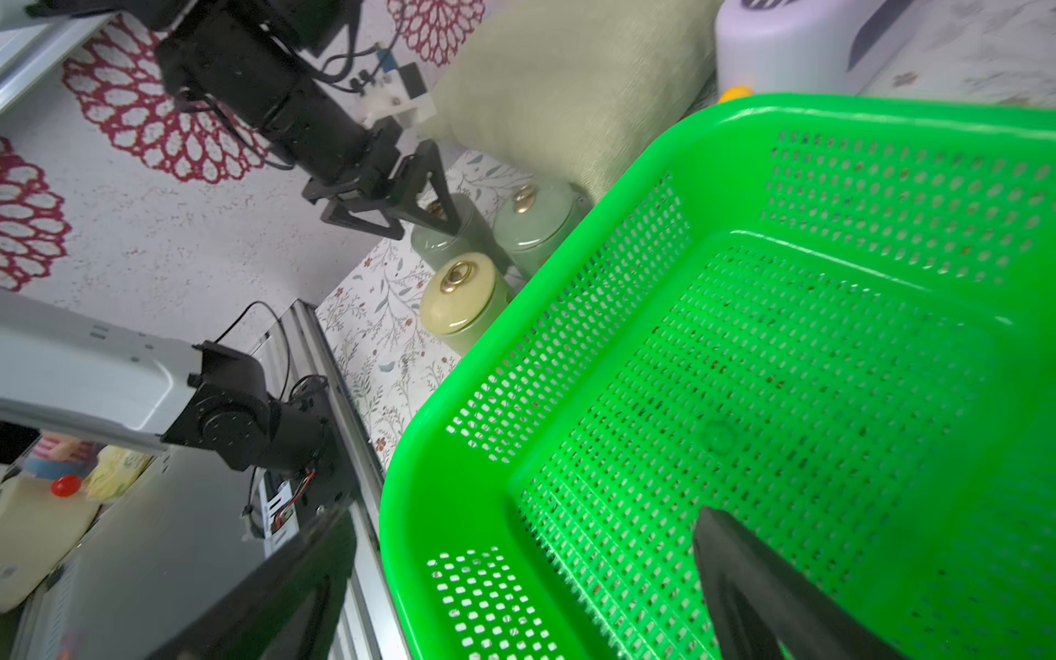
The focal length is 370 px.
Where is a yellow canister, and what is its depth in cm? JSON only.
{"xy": [467, 296], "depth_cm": 30.8}
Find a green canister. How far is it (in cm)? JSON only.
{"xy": [537, 218], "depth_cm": 32.0}
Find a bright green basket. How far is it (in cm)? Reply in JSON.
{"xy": [775, 349], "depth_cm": 26.2}
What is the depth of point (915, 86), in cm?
31.5
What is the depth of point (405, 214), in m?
0.298
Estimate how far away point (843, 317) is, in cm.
25.2
